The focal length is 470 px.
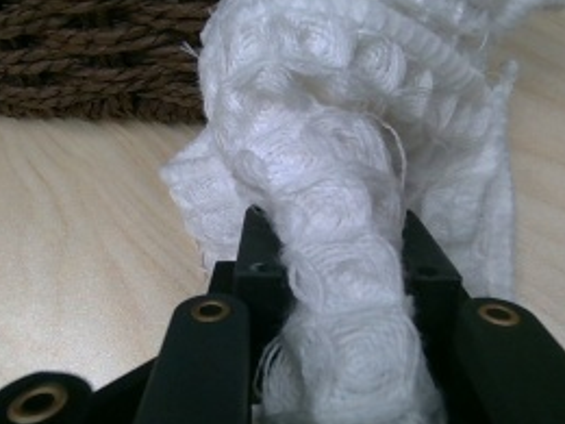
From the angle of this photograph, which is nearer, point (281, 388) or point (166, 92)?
point (281, 388)

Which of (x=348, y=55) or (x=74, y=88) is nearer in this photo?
(x=348, y=55)

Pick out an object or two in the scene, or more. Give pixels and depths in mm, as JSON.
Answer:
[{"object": "white knitted cloth", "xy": [363, 146], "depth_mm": 81}]

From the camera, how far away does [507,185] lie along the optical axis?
100 millimetres

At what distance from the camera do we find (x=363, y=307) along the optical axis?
0.070m

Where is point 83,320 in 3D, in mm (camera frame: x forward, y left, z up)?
(119, 50, -27)

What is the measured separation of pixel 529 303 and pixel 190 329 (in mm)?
81

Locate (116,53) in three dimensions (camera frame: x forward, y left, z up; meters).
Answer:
(0.114, 0.040, 0.039)

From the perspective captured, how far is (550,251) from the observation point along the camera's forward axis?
4.59 inches

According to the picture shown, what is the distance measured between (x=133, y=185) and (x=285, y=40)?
7.3 cm

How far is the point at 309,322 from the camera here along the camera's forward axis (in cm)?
7.1

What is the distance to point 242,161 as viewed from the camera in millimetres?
86

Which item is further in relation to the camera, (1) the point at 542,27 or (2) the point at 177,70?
(1) the point at 542,27

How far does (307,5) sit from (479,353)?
0.060 m

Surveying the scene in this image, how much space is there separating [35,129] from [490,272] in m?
0.135

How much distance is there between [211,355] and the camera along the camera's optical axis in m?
0.062

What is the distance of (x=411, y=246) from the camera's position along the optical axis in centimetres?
8.5

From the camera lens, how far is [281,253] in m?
0.080
